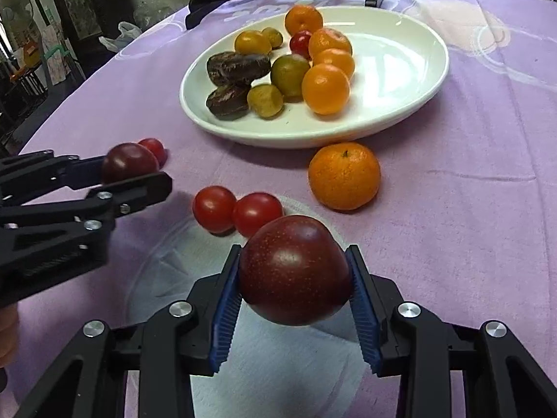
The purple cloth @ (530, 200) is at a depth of 16cm.
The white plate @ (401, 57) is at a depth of 27cm.
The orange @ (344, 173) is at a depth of 17cm.
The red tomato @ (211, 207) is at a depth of 18cm.
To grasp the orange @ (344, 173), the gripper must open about 4cm.
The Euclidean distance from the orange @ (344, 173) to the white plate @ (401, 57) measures 18cm.
